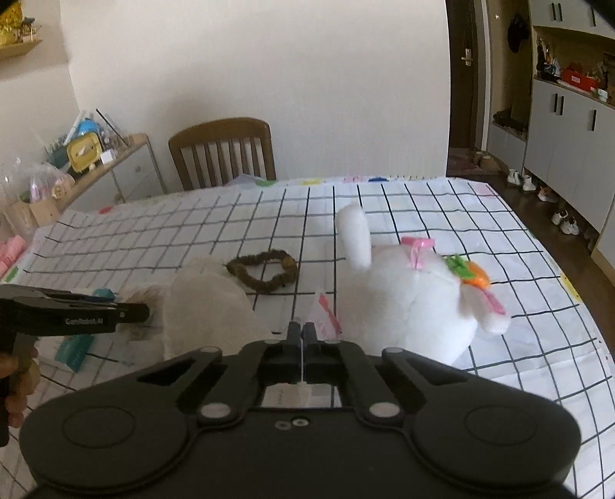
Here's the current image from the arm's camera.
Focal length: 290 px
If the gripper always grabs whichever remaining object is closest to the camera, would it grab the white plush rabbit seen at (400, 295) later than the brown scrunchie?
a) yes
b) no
b)
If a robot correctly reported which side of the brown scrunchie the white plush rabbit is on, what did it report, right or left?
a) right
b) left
a)
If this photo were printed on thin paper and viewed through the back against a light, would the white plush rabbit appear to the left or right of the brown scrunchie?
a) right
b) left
b)
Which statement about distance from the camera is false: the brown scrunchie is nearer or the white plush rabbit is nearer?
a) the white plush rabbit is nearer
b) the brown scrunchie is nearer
b)
